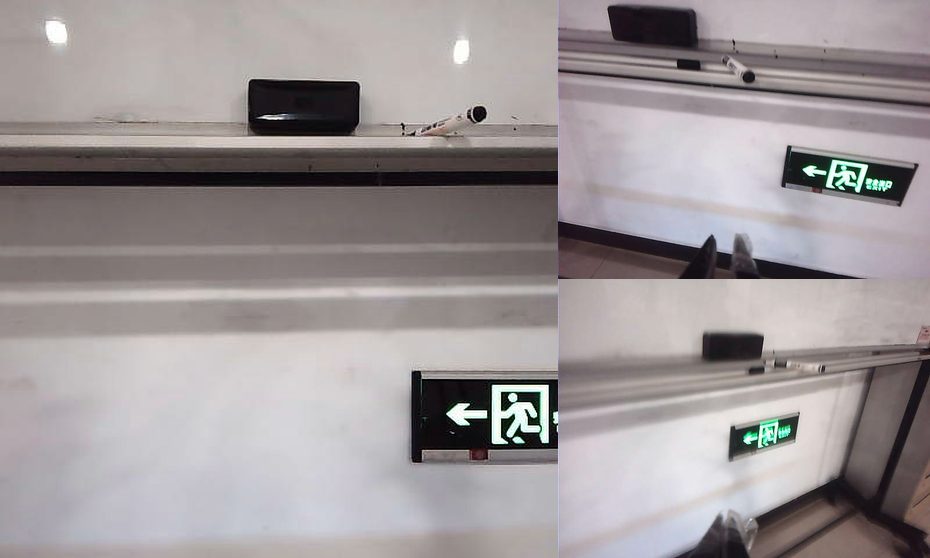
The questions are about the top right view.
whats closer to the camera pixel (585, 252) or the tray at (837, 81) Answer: The tray at (837, 81).
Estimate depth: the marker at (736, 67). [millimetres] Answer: 340 mm.
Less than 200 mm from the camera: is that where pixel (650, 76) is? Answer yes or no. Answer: No.
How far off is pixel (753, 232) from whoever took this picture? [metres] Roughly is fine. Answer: 0.88 m.
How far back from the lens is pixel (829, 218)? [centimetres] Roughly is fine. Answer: 78 cm.
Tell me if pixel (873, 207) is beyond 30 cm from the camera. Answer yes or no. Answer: Yes.
